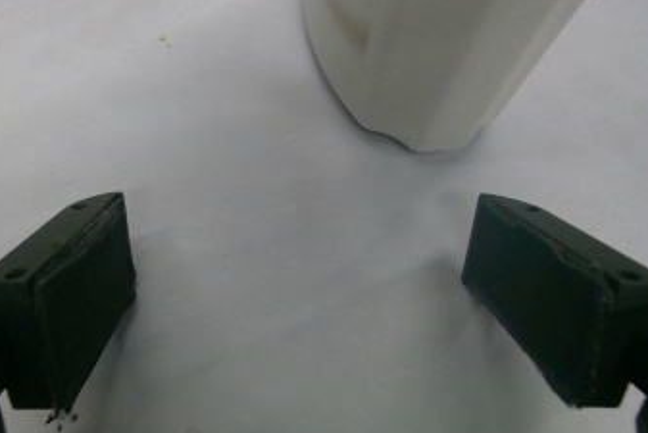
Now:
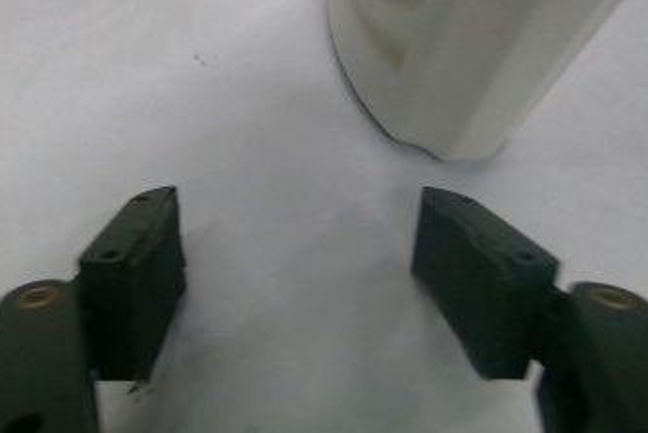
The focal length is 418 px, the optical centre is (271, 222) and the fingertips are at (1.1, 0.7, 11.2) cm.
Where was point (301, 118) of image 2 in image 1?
[267, 106]
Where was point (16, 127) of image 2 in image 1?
out of view
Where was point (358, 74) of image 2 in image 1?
[328, 59]
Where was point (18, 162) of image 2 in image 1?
out of view
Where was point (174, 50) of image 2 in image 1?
[139, 32]
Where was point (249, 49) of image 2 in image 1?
[217, 31]
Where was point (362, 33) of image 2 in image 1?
[329, 14]
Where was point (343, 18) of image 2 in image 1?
out of view
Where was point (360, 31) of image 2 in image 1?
[328, 13]
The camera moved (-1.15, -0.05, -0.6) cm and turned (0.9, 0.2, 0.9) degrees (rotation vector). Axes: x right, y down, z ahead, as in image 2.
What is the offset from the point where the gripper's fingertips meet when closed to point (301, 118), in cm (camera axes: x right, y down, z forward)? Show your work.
Match in image 1: (267, 106)
Lens distortion: small
Corrected for the turn = (267, 106) rotated by (-0.9, -0.2, -0.9) degrees = (264, 113)
Disparity in x = 264 - 301 = -37 px
Pixels from centre = 264 - 271 = -7 px
Depth = (focal length × move right - pixels from centre × move ahead) / disparity = (418 × (-1.15) - (-7) × (-0.6)) / (-37) = (-480.7 - 4.2) / (-37) = -484.9 / (-37) = 13.1 cm
Right of the camera = (x - centre x) × depth / focal length = (301 - 271) × 13.1 / 418 = 0.9 cm
Down from the camera = (y - centre y) × depth / focal length = (118 - 222) × 13.1 / 418 = -3.3 cm
From the fingertips = (right, down, depth) - fingertips = (0.9, -3.3, 13.1) - (1.1, 0.7, 11.2) = (-0.2, -4.0, 1.9) cm
Would closing now pinch that exact spot? no
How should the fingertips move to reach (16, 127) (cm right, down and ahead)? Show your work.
Match in image 1: out of view, so can't triangulate
Depth ≈ 12.8 cm
Right of the camera = (x - centre x) × depth / focal length = (16 - 271) × 12.8 / 418 = -7.8 cm
Down from the camera = (y - centre y) × depth / focal length = (127 - 222) × 12.8 / 418 = -2.9 cm
From the fingertips = (right, down, depth) - fingertips = (-7.8, -2.9, 12.8) - (1.1, 0.7, 11.2) = (-8.9, -3.6, 1.6) cm
Would closing now pinch that exact spot? no
